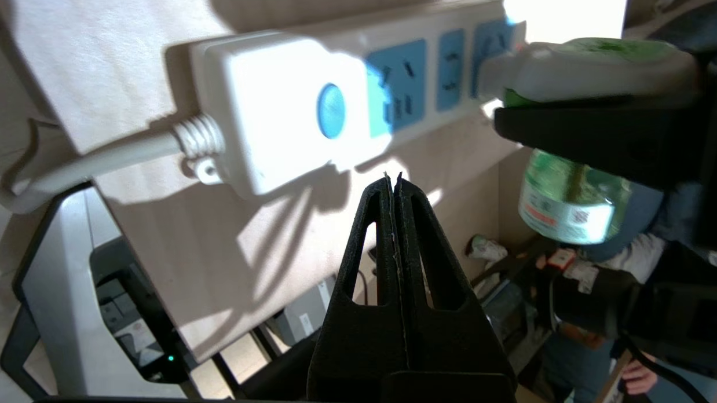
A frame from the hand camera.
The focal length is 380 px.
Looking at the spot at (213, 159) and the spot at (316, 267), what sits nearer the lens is the spot at (213, 159).
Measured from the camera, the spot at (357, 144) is seventeen centimetres away.
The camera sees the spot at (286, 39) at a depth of thirteen centimetres.
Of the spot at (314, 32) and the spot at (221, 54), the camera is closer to the spot at (221, 54).
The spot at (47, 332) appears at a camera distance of fifty-four centimetres.
